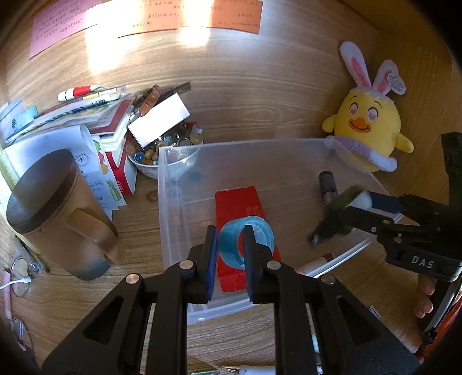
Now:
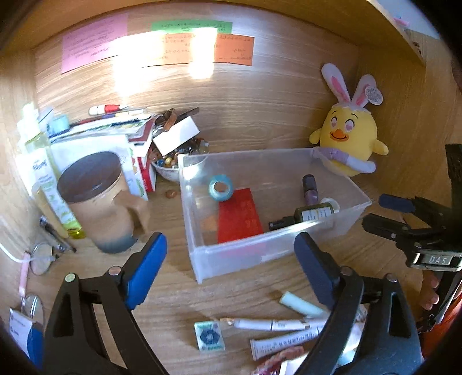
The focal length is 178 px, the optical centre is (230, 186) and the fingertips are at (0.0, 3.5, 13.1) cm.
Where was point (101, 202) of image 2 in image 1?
[50, 229]
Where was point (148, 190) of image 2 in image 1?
[125, 193]
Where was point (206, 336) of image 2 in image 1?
out of view
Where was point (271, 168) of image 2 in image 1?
[280, 161]
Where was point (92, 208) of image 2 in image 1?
[42, 236]
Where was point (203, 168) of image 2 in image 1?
[194, 162]
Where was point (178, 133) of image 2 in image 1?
[162, 117]
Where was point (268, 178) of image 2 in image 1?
[277, 175]
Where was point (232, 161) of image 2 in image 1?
[232, 154]
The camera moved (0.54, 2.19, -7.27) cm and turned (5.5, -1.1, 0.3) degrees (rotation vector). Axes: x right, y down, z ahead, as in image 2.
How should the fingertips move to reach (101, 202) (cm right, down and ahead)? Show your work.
In image 1: (50, 229)
Lens distortion: too large to triangulate
Estimated depth ~ 14.4 cm
Right of the camera ~ -13.1 cm
Down from the camera ~ 1.7 cm
From the fingertips = (right, down, depth) - fingertips = (-13.1, 1.7, 14.4) - (0.0, 3.5, 13.1) = (-13.1, -1.8, 1.3) cm
Would the fingertips close on that exact spot? no
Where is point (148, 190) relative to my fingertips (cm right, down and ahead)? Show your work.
In image 1: (125, 193)
Lens distortion: significant, but it mostly cancels in the depth
Without the rotation = (125, 193) rotated by (-5.5, 1.1, -0.3) degrees = (129, 211)
Parallax in y = 211 - 190 = 21 px
Pixels from centre = 211 - 186 = 25 px
Depth = (focal length * move down - pixels from centre * move ahead) / parallax = (178 * 2.19 - 25 * (-7.27)) / 21 = (389.82 - (-181.75)) / 21 = 571.57 / 21 = 27.2 cm
Right of the camera ~ -13.6 cm
Down from the camera ~ 0.6 cm
From the fingertips = (right, down, depth) - fingertips = (-13.6, 0.6, 27.2) - (0.0, 3.5, 13.1) = (-13.6, -2.9, 14.1) cm
Would the fingertips close on that exact spot? no
